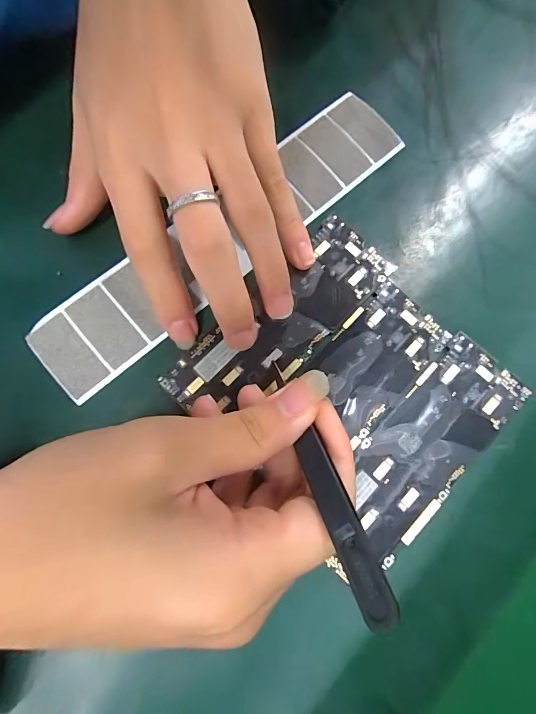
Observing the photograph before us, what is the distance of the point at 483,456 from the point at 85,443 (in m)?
0.164

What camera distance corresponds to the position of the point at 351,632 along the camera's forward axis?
0.164 m

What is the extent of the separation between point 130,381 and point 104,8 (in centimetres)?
15.2

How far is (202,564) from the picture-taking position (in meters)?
0.104

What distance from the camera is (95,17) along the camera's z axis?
0.512 ft

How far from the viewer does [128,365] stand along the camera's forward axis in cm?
19.6

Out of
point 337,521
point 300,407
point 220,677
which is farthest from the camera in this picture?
point 220,677

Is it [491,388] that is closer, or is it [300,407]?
[300,407]

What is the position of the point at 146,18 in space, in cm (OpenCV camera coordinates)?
(-4.5, -12.9, 15.0)

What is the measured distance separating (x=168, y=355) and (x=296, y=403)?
81mm

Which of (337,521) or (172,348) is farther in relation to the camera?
(172,348)

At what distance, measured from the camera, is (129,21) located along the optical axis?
0.494 ft

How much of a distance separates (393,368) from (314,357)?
0.039 metres

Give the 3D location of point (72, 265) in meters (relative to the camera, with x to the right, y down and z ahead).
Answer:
(-0.101, -0.048, 0.211)

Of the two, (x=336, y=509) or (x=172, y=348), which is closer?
(x=336, y=509)

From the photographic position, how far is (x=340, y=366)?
18.4cm

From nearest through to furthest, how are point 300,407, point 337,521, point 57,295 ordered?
point 337,521 < point 300,407 < point 57,295

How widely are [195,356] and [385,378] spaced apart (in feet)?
0.309

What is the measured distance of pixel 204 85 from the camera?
158 mm

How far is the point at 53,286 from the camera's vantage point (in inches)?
8.32

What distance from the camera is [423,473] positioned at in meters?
0.171

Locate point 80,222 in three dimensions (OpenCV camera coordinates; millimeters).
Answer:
(-93, -68, 203)

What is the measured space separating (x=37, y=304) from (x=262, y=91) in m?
0.153
